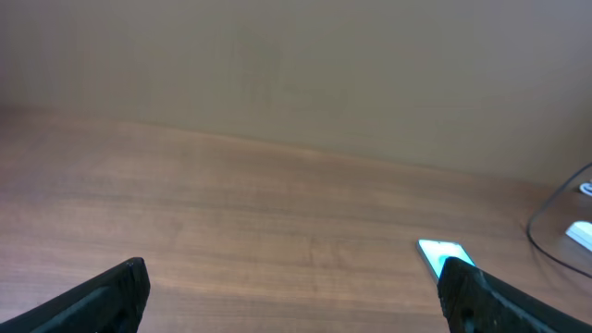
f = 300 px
The horizontal offset in the image from the tool tip to the phone at pixel (x=437, y=250) is 0.197m right.
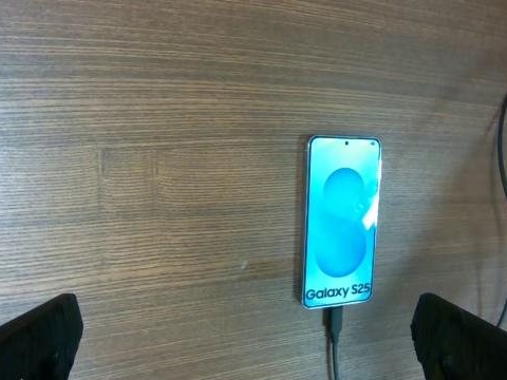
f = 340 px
The horizontal offset in the image from the tool tip to the phone at pixel (x=341, y=157) is 0.077m right.
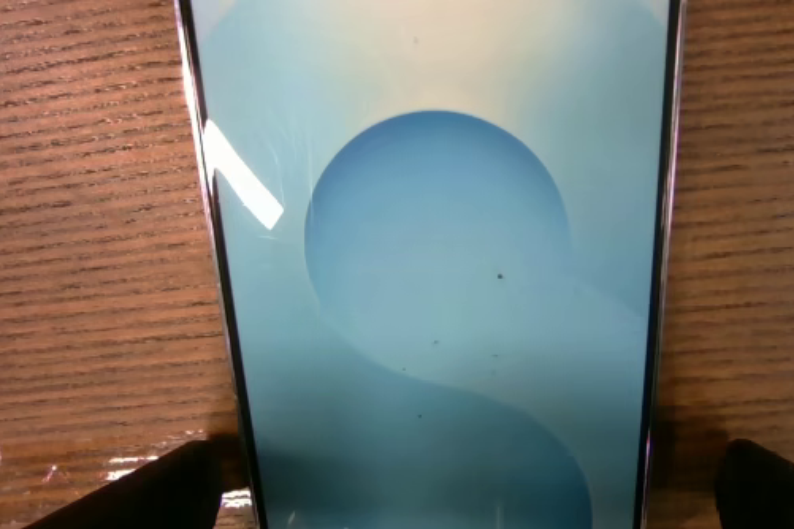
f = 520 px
The horizontal offset in the image from the tool tip to the phone at pixel (x=435, y=135) is 0.005m left.
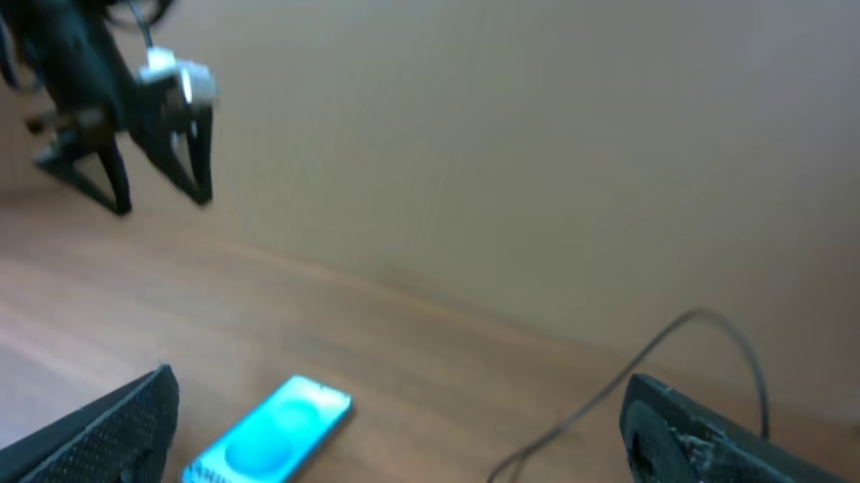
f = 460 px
The horizontal offset in the image from the tool tip to the phone at pixel (x=258, y=455) is 0.111m left.
